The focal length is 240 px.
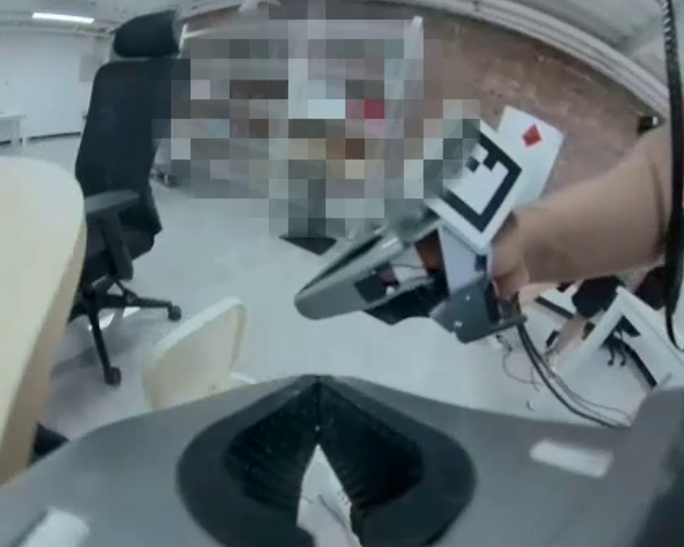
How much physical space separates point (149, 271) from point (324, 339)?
3.086ft

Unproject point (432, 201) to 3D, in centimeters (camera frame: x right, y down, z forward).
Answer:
(4.5, -3.5, 11.6)

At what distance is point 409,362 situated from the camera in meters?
1.066

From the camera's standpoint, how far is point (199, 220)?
1.609 metres

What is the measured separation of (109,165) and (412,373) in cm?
136.1

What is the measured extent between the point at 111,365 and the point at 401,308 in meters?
0.942

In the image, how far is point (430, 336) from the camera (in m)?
1.277

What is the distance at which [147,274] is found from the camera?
3.245 ft

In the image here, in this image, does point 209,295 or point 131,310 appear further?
point 209,295

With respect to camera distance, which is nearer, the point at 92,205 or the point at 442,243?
the point at 442,243

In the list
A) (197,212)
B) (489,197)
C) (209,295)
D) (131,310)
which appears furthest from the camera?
(197,212)

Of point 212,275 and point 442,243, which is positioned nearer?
point 442,243

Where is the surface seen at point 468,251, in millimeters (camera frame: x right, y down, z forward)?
(68, -11, 126)

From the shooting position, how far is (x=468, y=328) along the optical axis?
165 mm

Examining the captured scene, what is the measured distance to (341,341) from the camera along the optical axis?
106.9 centimetres

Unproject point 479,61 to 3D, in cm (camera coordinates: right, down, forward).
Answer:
(131.7, -187.6, 164.8)

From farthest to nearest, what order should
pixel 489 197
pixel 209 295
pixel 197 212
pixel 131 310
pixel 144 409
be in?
1. pixel 197 212
2. pixel 209 295
3. pixel 131 310
4. pixel 144 409
5. pixel 489 197

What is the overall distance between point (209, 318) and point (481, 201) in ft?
0.929

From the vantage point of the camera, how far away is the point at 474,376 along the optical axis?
1.091 metres

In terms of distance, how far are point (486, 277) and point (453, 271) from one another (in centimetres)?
2.1

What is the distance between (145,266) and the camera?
1025mm

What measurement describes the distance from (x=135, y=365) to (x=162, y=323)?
0.703 feet

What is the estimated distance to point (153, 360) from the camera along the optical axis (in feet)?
0.655
